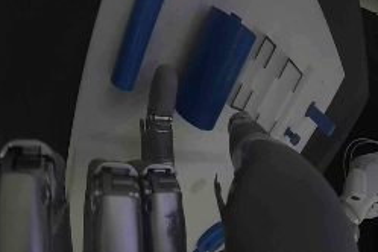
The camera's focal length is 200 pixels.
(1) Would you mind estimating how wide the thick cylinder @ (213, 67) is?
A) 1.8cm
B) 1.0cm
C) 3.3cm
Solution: C
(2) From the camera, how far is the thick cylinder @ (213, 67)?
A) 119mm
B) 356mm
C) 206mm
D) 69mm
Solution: A
